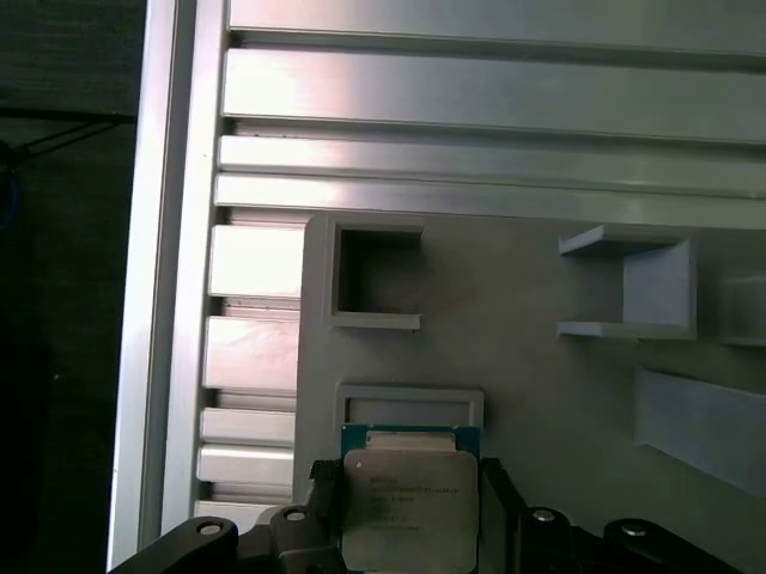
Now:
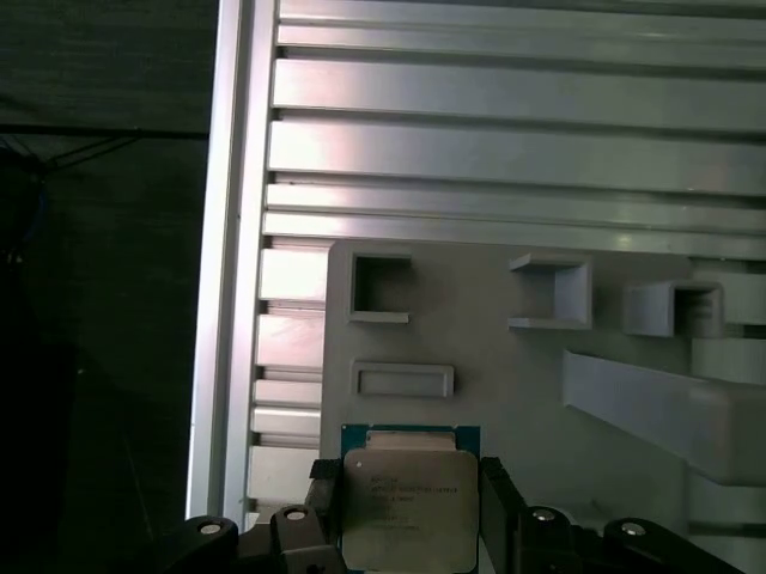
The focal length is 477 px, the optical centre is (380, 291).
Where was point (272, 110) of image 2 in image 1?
[228, 34]
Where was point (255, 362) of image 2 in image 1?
[203, 384]
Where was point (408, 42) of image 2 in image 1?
out of view
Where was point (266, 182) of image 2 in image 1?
[219, 133]
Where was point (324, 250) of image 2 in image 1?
[300, 227]
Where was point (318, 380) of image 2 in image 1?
[291, 409]
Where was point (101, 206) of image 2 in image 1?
[79, 198]
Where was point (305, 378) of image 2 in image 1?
[273, 405]
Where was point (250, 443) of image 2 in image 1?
[196, 495]
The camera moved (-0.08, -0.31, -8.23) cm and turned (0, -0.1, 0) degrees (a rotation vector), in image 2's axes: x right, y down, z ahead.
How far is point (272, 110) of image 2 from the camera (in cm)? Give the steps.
Match in image 1: (228, 34)
Lens distortion: small
Corrected for the turn = (228, 34) rotated by (0, 0.1, 0) degrees = (229, 34)
Disparity in y = 34 - 110 = -76 px
Pixels from centre = 34 - 291 = -257 px
Depth = (focal length · move down - pixels from centre · move ahead) / disparity = (477 · (-0.31) - (-257) · (-8.23)) / (-76) = (-147.87 - 2115.11) / (-76) = -2262.98 / (-76) = 29.8 cm
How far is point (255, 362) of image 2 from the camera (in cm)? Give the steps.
Match in image 1: (203, 384)
Lens distortion: small
Corrected for the turn = (203, 384) rotated by (0, 0.1, 0) degrees = (204, 384)
Disparity in x = 204 - 255 = -51 px
Pixels from centre = 204 - 380 = -176 px
Depth = (focal length · move right - pixels from centre · move ahead) / disparity = (477 · (-0.08) - (-176) · (-8.23)) / (-51) = (-38.16 - 1448.48) / (-51) = -1486.64 / (-51) = 29.1 cm
